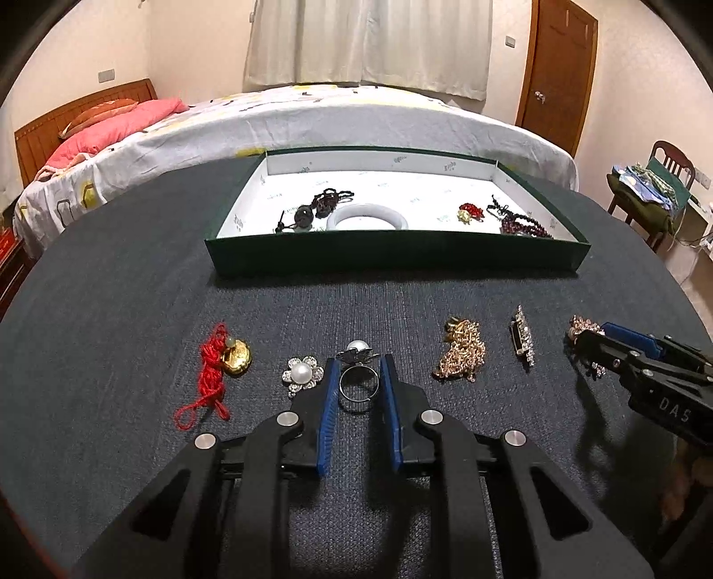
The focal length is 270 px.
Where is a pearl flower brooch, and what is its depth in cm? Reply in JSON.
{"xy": [302, 374], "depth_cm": 13.0}
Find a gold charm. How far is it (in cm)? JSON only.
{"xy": [238, 358], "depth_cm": 13.6}
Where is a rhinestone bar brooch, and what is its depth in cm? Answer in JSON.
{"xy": [521, 340], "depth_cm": 15.0}
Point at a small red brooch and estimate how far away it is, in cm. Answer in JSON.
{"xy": [470, 210], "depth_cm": 26.0}
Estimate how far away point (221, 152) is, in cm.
48.1
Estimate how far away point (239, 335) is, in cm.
15.3
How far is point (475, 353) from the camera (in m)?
0.141
